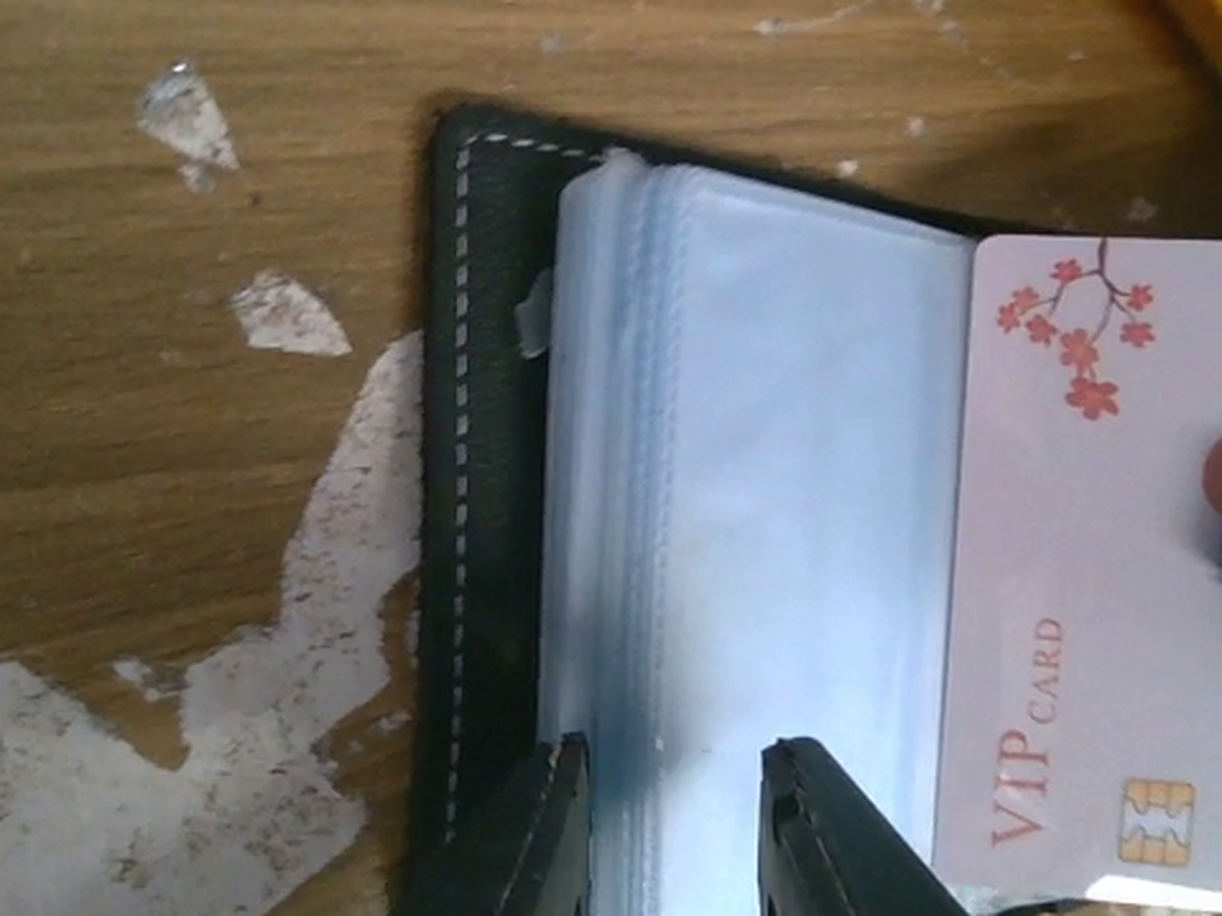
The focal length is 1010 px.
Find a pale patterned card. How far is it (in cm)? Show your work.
Pixel: (1156, 746)
Endpoints: (1149, 902), (1207, 243)
Size in pixels = sqrt((1207 - 1149)**2 + (902 - 243)**2) = 662 px
Actual size ~ 8.4 cm
Distance = focal length * actual size / size in pixels = 1010 * 8.4 / 662 = 12.8 cm
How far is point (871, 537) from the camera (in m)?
0.121
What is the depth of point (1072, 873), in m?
0.129
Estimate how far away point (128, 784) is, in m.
0.087
